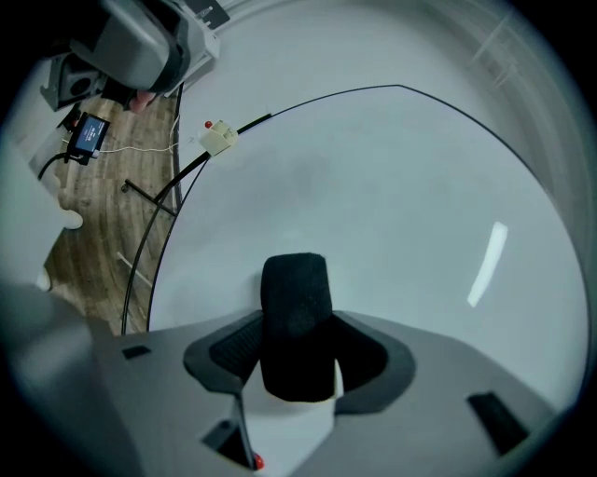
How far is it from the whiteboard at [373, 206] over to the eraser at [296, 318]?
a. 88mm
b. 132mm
b
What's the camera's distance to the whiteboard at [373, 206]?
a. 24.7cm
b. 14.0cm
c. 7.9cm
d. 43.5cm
b
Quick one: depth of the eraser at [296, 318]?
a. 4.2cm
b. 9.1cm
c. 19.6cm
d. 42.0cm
b
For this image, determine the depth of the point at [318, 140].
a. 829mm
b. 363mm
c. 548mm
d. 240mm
d
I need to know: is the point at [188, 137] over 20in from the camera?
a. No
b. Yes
b
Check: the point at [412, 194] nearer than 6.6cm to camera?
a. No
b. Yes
a
